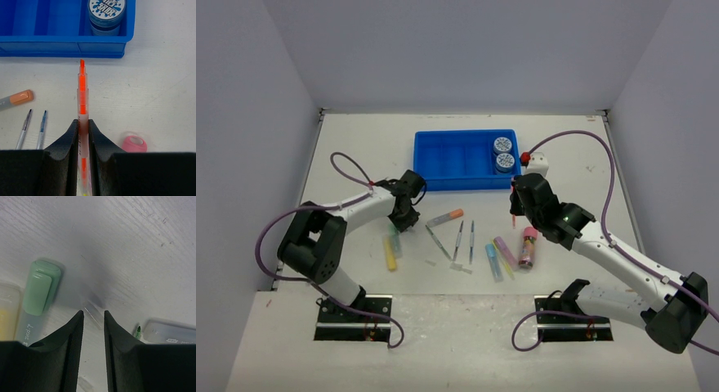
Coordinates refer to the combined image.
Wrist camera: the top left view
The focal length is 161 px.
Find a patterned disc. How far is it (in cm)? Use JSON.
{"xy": [106, 12], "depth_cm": 26.2}
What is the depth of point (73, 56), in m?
0.335
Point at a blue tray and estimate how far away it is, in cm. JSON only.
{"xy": [33, 47], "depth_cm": 30.3}
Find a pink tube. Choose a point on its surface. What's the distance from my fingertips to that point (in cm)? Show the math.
Where the fingertips would meet: at (83, 119), depth ≈ 14.9 cm
Pink tube: at (134, 143), depth ≈ 27.7 cm
Forward = object depth − fingertip depth = 27.7 − 14.9 = 12.8 cm
Right of the fingertips ≈ 8.6 cm
Down from the fingertips ≈ 5.7 cm
Straight-line distance = √(forward² + right² + down²) = √(12.8² + 8.6² + 5.7²) = 16.4 cm
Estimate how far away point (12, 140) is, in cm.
33.6
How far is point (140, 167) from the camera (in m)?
0.031
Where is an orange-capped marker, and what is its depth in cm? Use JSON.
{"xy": [7, 102], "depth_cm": 33.2}
